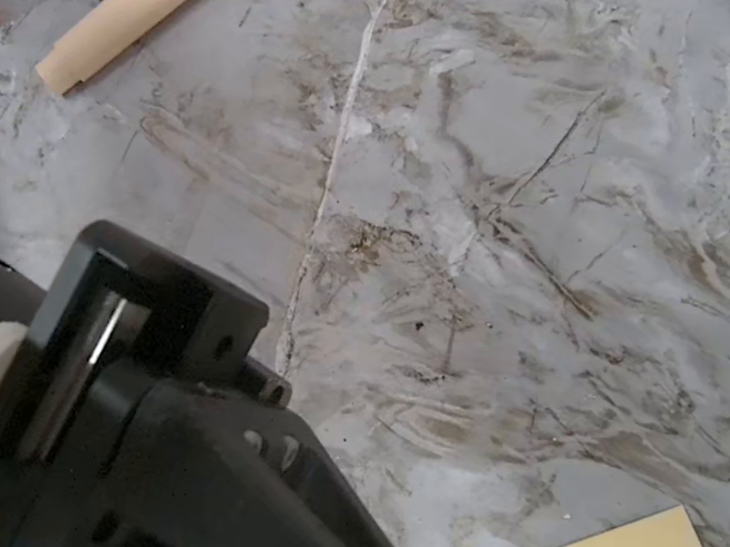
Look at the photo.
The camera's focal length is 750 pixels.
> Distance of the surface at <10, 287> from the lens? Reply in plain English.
The surface at <10, 287> appears at a camera distance of 6.5 inches.
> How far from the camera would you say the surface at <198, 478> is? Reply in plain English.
The z-distance from the camera to the surface at <198, 478> is 4.9 inches.
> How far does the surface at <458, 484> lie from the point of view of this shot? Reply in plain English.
The surface at <458, 484> sits 15.2 inches from the camera.
